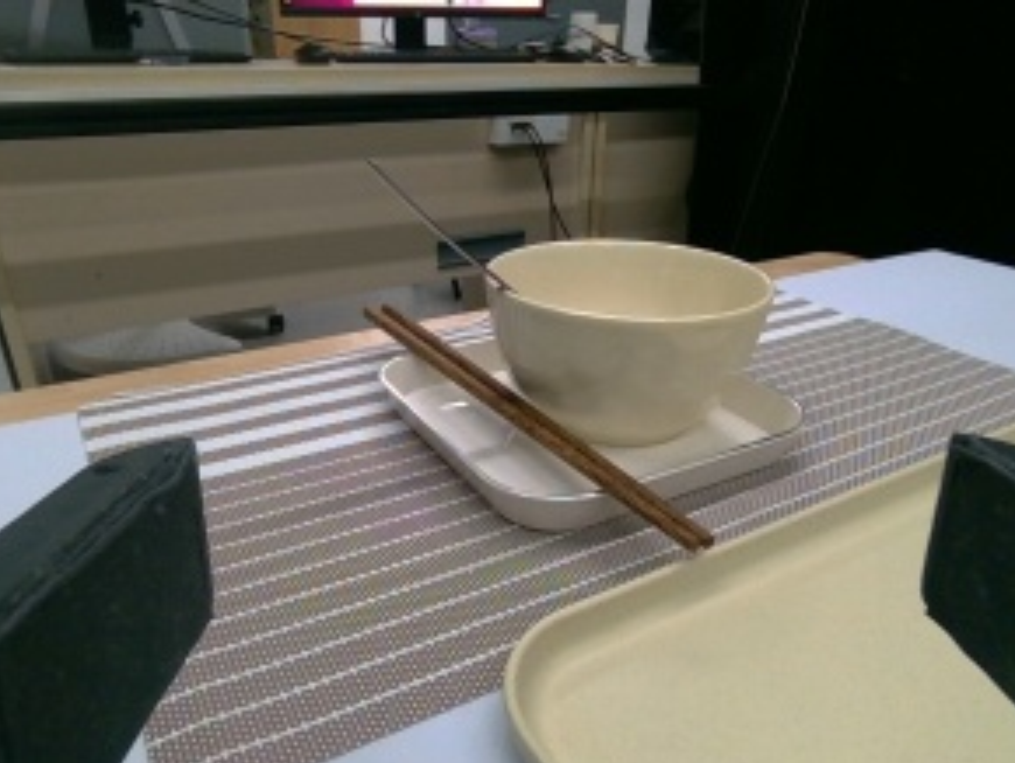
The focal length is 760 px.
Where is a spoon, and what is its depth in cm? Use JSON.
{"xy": [383, 176], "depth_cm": 141.5}
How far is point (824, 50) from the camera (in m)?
1.365
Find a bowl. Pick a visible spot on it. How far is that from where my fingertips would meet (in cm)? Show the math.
Where the fingertips would meet: at (550, 470), depth ≈ 11.4 cm
Bowl: at (638, 362), depth ≈ 27.9 cm
Forward = object depth - fingertip depth = 27.9 - 11.4 = 16.5 cm
Right of the fingertips ≈ 4.7 cm
Down from the fingertips ≈ -2.9 cm
Distance = sqrt(forward^2 + right^2 + down^2) = sqrt(16.5^2 + 4.7^2 + (-2.9)^2) = 17.4 cm
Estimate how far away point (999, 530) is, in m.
0.080
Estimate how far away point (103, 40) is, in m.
1.543
